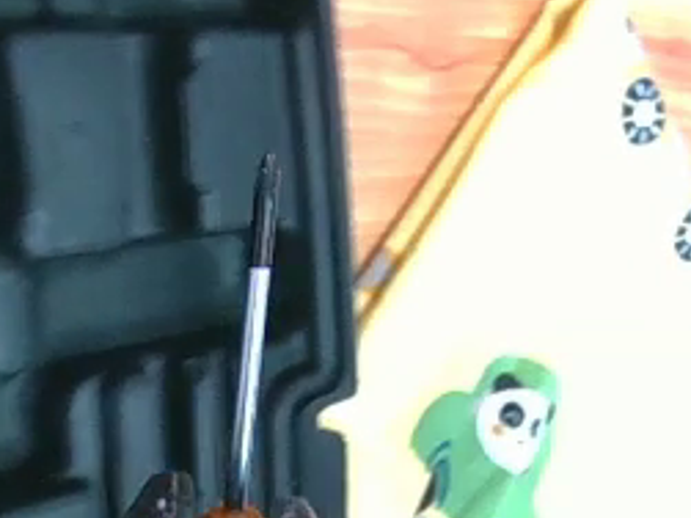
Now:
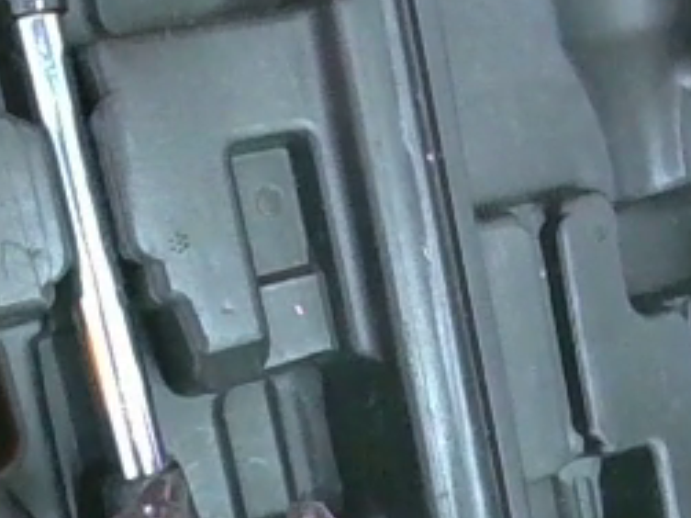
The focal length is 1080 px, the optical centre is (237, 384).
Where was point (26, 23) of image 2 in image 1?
out of view
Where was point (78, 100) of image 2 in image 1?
out of view
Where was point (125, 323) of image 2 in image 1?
out of view
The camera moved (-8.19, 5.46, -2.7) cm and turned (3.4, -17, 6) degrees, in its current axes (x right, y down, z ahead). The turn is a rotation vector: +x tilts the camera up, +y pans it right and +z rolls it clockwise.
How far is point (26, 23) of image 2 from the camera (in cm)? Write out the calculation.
In image 1: out of view, so can't triangulate
Depth by eye ≈ 16.6 cm
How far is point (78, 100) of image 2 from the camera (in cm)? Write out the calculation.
In image 1: out of view, so can't triangulate
Depth by eye ≈ 17.2 cm
